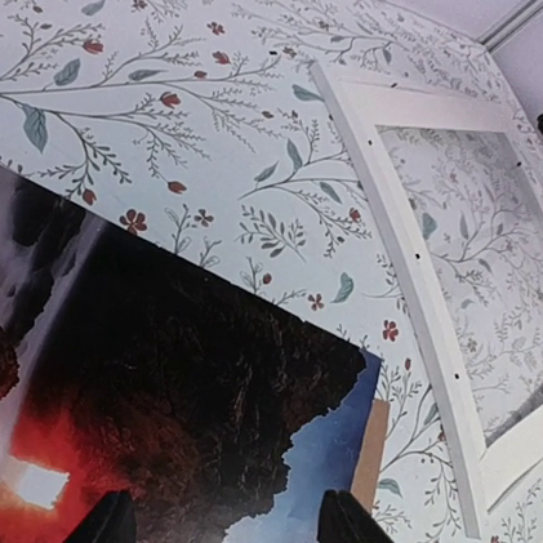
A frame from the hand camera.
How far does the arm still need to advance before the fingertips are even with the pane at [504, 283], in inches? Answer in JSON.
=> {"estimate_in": 11.9}
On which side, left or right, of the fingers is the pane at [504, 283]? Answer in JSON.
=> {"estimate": "right"}
